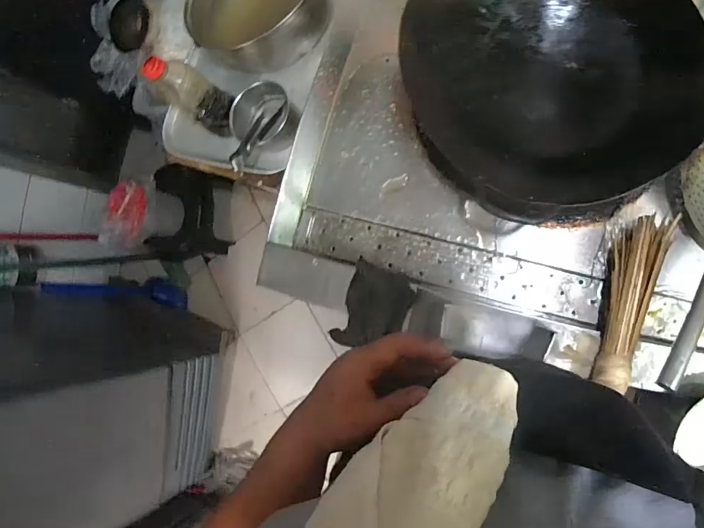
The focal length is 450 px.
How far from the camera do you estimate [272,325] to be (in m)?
1.540

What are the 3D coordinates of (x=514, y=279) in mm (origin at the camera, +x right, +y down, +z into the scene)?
(247, 26, 653)

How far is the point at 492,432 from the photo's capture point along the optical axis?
0.232m

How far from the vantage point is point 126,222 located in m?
1.181

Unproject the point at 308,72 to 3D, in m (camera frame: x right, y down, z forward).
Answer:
(-0.100, -0.376, 0.834)

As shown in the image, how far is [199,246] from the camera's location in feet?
4.964

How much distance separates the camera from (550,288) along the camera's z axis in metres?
0.635

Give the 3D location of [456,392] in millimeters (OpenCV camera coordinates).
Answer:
(61, 79, 259)

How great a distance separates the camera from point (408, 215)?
711 mm

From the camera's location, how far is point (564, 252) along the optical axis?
25.28 inches

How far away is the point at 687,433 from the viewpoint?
0.494m

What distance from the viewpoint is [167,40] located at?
102.4 cm
